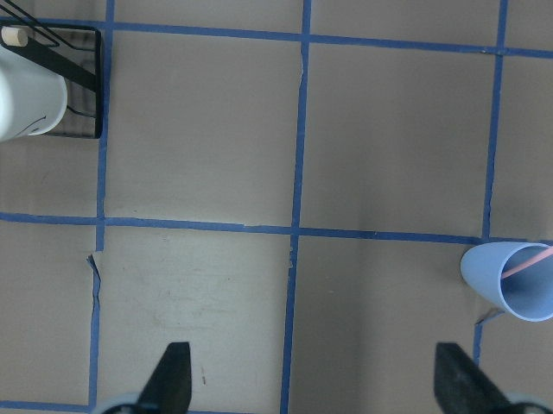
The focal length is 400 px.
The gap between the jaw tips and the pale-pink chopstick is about 415 mm.
